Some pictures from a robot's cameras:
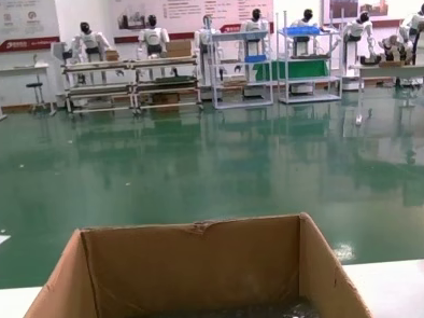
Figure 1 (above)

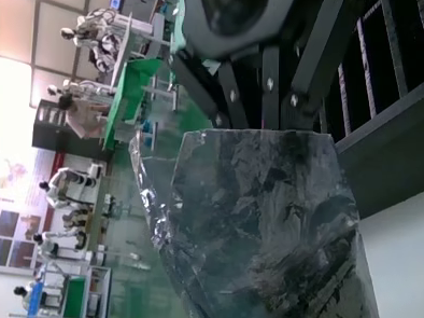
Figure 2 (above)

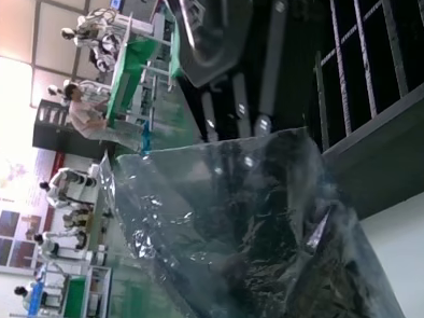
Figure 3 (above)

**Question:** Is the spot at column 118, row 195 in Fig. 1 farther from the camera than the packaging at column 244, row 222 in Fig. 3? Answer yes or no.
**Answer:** yes

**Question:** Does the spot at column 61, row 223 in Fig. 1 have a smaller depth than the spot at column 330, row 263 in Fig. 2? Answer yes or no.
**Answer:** no

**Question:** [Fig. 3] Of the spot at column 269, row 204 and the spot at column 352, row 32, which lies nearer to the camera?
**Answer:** the spot at column 269, row 204

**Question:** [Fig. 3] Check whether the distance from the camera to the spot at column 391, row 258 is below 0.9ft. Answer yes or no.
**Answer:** no

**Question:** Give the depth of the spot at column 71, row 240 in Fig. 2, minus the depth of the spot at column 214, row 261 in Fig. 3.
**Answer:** 22.4ft

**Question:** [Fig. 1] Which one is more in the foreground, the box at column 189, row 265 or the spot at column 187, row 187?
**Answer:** the box at column 189, row 265

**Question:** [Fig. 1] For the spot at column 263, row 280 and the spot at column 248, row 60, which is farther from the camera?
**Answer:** the spot at column 248, row 60

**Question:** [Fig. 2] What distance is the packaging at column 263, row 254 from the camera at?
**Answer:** 0.6ft

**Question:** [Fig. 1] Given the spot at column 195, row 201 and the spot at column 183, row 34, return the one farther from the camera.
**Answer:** the spot at column 183, row 34

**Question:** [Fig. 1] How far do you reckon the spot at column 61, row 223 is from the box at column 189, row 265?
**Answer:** 8.4ft

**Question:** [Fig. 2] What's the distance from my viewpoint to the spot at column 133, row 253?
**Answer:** 17.2ft

